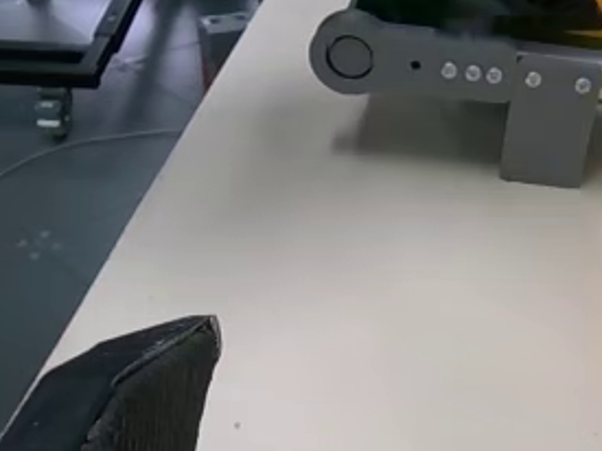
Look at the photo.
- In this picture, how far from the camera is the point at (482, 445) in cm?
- 28.5 centimeters, roughly.
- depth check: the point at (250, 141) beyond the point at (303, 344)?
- yes
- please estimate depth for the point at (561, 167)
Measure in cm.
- Somewhere near 40.3 centimeters.
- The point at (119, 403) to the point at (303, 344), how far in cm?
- Somewhere around 25.3 centimeters.
